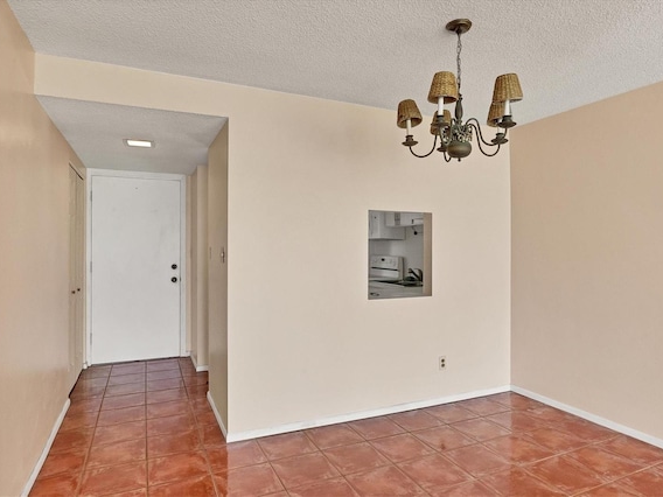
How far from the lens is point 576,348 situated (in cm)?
341

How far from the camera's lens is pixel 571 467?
2.58 meters

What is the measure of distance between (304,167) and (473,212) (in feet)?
5.30

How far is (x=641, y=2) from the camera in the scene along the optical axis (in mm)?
1973

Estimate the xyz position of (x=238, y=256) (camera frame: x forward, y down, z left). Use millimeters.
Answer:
(2966, 51, 631)

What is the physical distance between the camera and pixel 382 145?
3432 millimetres

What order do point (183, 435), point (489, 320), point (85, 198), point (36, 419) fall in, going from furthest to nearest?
point (85, 198)
point (489, 320)
point (183, 435)
point (36, 419)

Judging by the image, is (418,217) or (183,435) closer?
(183,435)

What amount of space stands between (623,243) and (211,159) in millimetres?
3233

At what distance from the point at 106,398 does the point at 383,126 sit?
10.8ft

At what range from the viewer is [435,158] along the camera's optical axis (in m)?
3.65

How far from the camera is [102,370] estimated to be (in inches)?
183

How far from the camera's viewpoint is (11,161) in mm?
2038

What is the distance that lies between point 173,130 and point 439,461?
290 cm

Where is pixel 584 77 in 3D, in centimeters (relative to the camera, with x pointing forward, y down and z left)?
(282, -112, -165)

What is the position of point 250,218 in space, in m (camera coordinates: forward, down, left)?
(3.00, -0.20, 0.56)

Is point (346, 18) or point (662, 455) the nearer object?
point (346, 18)

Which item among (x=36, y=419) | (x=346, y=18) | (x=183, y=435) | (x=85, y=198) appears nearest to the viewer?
(x=346, y=18)

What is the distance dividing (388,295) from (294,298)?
84 cm

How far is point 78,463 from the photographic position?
2644 millimetres

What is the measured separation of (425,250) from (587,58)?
1781 mm

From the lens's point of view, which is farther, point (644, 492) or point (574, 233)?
point (574, 233)

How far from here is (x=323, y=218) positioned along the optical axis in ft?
10.6
